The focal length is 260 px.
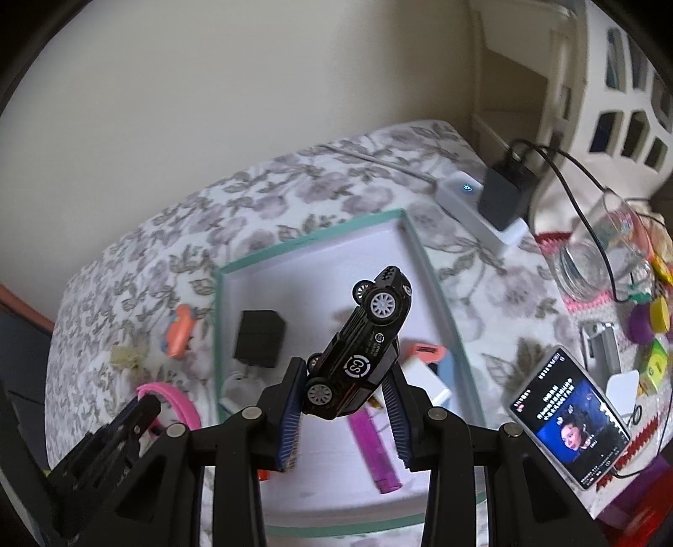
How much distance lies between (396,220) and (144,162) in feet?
1.699

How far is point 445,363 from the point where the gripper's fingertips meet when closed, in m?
0.112

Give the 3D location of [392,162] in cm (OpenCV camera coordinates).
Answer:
(7.5, -19.5, 33.7)

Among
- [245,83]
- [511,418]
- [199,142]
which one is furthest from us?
[199,142]

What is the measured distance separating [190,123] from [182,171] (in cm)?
10.9

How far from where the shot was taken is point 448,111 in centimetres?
38.2

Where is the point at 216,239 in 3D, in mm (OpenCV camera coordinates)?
(-192, -88, 360)

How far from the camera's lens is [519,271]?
235mm

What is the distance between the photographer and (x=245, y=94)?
32.1 cm

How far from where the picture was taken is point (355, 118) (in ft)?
1.285

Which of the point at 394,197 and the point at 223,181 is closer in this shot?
the point at 394,197

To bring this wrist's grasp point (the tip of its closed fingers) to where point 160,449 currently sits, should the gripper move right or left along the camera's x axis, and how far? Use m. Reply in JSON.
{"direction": "left", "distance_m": 0.053}

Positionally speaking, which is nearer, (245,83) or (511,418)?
(511,418)

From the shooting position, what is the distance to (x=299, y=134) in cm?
40.5

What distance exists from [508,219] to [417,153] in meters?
0.207

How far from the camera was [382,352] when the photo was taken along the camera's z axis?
99mm

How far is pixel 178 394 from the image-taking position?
0.497ft

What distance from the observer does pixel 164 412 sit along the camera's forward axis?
257 mm

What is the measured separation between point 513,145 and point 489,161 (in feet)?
1.045

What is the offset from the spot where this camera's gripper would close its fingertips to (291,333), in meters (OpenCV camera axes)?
(-0.052, 0.002, 0.134)

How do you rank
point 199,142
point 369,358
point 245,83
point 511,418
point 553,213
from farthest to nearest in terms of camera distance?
point 199,142 > point 245,83 > point 553,213 > point 511,418 > point 369,358

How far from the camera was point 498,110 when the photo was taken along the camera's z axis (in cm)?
35.4

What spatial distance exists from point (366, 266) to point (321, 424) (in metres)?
0.167

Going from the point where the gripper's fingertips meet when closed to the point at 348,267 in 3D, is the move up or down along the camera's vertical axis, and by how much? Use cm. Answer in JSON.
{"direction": "up", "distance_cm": 6.8}

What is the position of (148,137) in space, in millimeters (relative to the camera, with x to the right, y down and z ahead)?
(-376, -310, 327)

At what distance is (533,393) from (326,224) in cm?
29.9

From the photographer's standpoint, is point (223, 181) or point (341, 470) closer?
point (341, 470)
